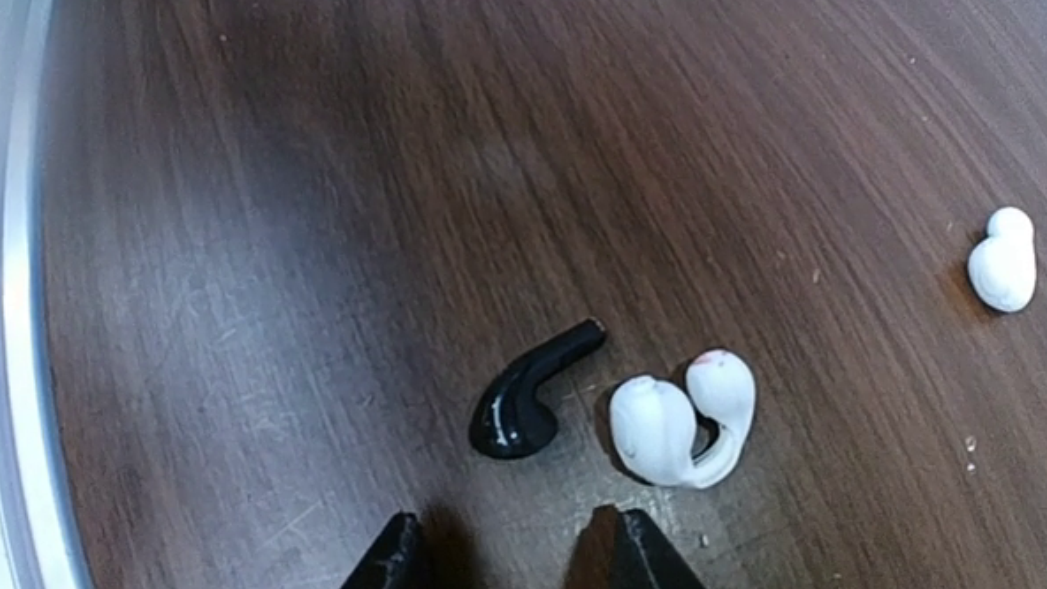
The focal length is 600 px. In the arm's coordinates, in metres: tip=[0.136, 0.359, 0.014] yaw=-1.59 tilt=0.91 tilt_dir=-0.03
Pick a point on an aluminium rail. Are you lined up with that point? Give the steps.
Aluminium rail: at (6, 260)
Going straight down, the gripper lands at: (518, 541)
Gap right in the image: about -0.131 m
Gap up in the image: about 0.052 m
Image right, in the arm's axes = (cos(yaw), sin(yaw)) = (cos(-1.59), sin(-1.59)) = (-0.019, -1.000)
Image up, in the arm's axes = (-sin(yaw), cos(yaw)) = (1.000, -0.019)
Move = gap right * image right + gap up * image up = -0.131 * (-0.019, -1.000) + 0.052 * (1.000, -0.019) = (0.054, 0.130) m
Target = tip + move = (0.136, 0.359) + (0.054, 0.130) = (0.190, 0.489) m
Length of the move = sqrt(0.054^2 + 0.130^2) = 0.141 m
Lined up (within 0.02 m)? 0.141 >= 0.02, so no
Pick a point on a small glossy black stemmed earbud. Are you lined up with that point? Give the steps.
Small glossy black stemmed earbud: at (508, 409)
Going straight down, the gripper lands at: (518, 541)
Gap right in the image: about -0.001 m
Gap up in the image: about 0.024 m
Image right, in the arm's axes = (cos(yaw), sin(yaw)) = (cos(-1.59), sin(-1.59)) = (-0.019, -1.000)
Image up, in the arm's axes = (-sin(yaw), cos(yaw)) = (1.000, -0.019)
Move = gap right * image right + gap up * image up = -0.001 * (-0.019, -1.000) + 0.024 * (1.000, -0.019) = (0.024, 0.001) m
Target = tip + move = (0.136, 0.359) + (0.024, 0.001) = (0.160, 0.360) m
Length of the move = sqrt(0.024^2 + 0.001^2) = 0.024 m
Lined up (within 0.02 m)? 0.024 >= 0.02, so no
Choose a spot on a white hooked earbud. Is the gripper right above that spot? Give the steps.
White hooked earbud: at (685, 418)
Going straight down, the gripper lands at: (518, 541)
Gap right in the image: about 0.030 m
Gap up in the image: about 0.021 m
Image right, in the arm's axes = (cos(yaw), sin(yaw)) = (cos(-1.59), sin(-1.59)) = (-0.019, -1.000)
Image up, in the arm's axes = (-sin(yaw), cos(yaw)) = (1.000, -0.019)
Move = gap right * image right + gap up * image up = 0.030 * (-0.019, -1.000) + 0.021 * (1.000, -0.019) = (0.020, -0.030) m
Target = tip + move = (0.136, 0.359) + (0.020, -0.030) = (0.156, 0.329) m
Length of the move = sqrt(0.020^2 + (-0.030)^2) = 0.036 m
Lined up (within 0.02 m)? 0.036 >= 0.02, so no
